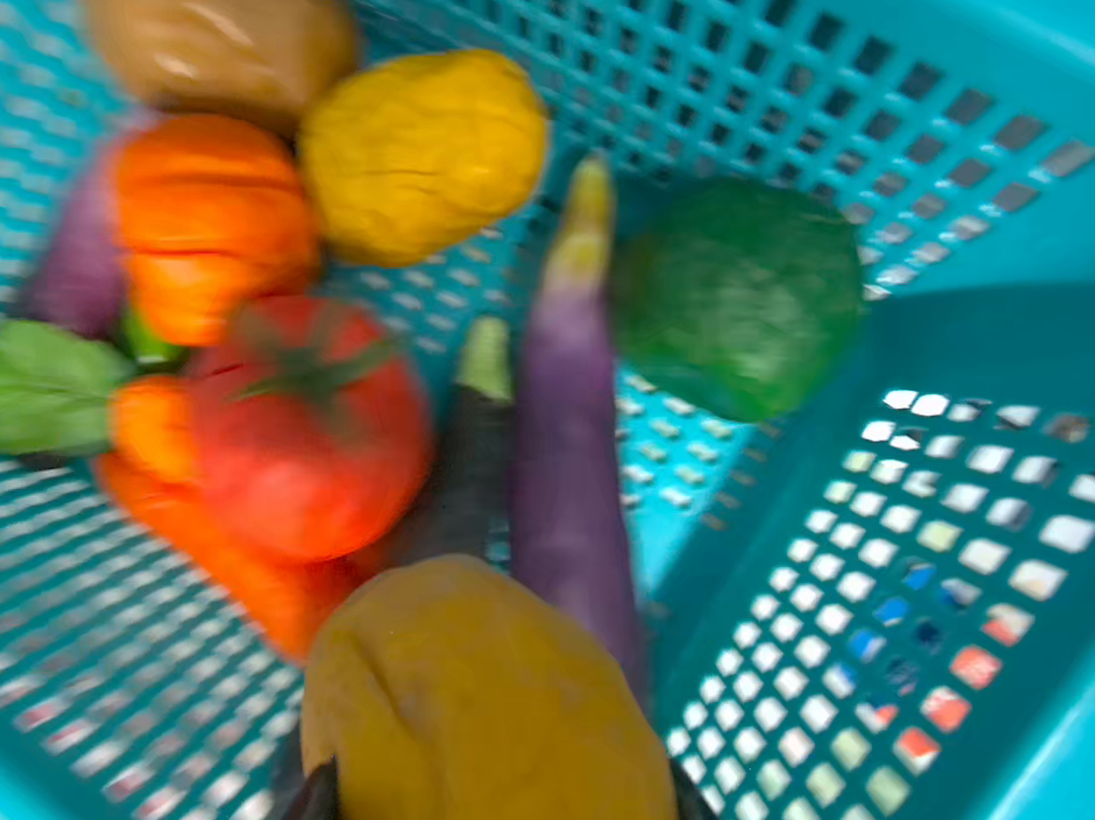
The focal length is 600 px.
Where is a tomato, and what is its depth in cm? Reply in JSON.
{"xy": [311, 422], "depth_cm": 16.0}
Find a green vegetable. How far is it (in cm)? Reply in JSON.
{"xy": [737, 308], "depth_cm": 15.1}
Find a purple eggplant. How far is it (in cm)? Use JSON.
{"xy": [572, 563], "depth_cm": 18.3}
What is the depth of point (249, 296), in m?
0.183
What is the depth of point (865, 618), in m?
0.161
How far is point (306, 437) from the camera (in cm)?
15.8
